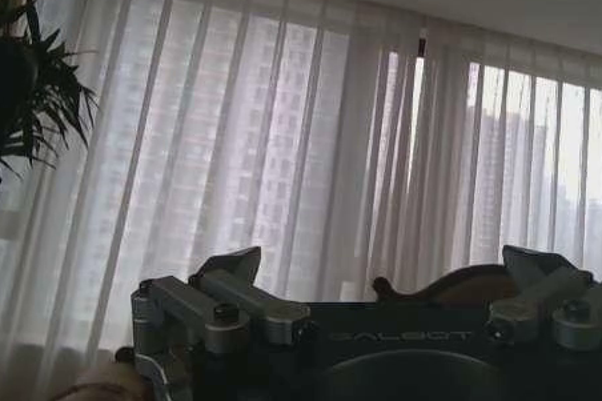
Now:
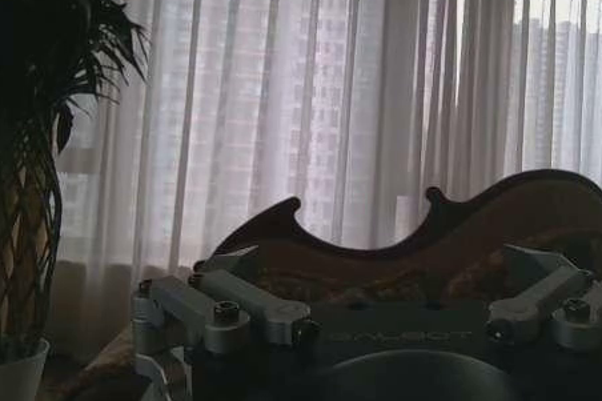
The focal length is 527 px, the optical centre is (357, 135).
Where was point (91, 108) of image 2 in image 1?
[23, 171]
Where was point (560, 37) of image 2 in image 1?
[509, 132]
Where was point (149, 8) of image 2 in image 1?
[102, 71]
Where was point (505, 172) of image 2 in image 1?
[452, 265]
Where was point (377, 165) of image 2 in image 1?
[324, 249]
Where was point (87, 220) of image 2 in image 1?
[0, 292]
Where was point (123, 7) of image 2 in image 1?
[74, 69]
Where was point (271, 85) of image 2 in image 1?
[221, 159]
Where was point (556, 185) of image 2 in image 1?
[503, 281]
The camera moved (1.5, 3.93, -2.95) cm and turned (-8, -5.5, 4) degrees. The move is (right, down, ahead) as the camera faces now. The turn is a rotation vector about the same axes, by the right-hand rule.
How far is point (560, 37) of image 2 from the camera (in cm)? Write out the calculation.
Same point in image 1: (509, 132)
Lens distortion: small
With the camera's turn undone = (509, 132) rotated by (8, 5.5, -4) degrees = (565, 44)
Disparity in y = 44 - 37 = 7 px, too small to triangulate
Estimated depth ≈ 284.0 cm
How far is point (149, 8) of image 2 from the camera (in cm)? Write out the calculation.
Same point in image 1: (102, 71)
Lens distortion: small
With the camera's turn undone = (102, 71) rotated by (8, 5.5, -4) degrees = (150, 15)
Disparity in y = 15 - 8 = 7 px, too small to triangulate
Estimated depth ≈ 254.2 cm
